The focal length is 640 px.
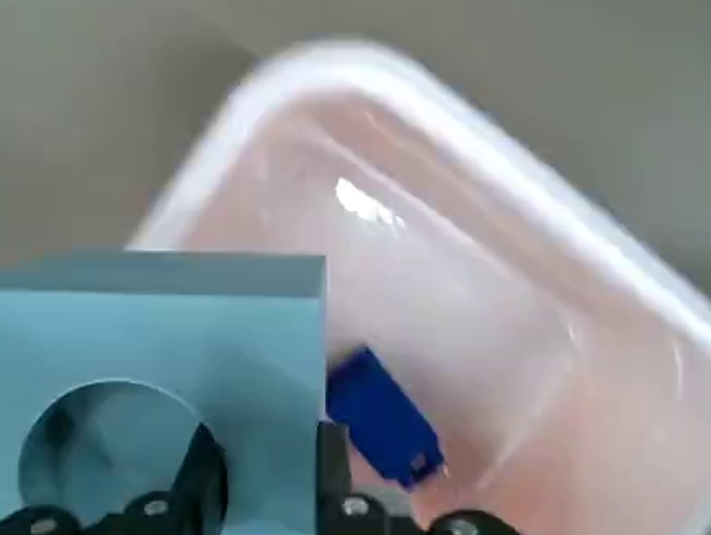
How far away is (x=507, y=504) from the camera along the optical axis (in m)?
0.476

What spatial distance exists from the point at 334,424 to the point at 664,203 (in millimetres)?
402

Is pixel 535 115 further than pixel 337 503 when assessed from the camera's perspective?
Yes

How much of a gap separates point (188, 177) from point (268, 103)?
44 mm

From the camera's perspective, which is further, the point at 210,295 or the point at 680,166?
the point at 680,166

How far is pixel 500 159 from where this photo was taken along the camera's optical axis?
0.281 m

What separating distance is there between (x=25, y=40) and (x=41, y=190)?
3.44 inches

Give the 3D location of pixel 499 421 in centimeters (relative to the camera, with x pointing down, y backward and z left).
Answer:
(11.2, -47.5, -10.4)

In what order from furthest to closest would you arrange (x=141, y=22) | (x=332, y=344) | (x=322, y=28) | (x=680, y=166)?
(x=680, y=166)
(x=332, y=344)
(x=322, y=28)
(x=141, y=22)

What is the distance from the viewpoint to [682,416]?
389mm

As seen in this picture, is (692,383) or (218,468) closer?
(218,468)

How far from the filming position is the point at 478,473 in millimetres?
479

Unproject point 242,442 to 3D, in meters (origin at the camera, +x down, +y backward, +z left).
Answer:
(0.039, -0.140, 0.025)

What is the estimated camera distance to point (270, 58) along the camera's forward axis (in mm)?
383

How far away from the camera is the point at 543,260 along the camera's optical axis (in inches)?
17.29

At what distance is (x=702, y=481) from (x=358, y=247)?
239 millimetres

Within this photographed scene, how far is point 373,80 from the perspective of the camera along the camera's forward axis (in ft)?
0.858

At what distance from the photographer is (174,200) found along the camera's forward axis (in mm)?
250

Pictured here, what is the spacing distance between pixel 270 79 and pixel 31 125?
19.3 cm

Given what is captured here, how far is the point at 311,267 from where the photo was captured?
18.6 cm

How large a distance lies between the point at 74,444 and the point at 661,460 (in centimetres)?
35.8

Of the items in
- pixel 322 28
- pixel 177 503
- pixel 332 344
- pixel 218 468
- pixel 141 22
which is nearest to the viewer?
pixel 177 503

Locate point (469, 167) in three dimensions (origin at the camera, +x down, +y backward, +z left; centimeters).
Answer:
(-4.4, -28.5, -5.0)
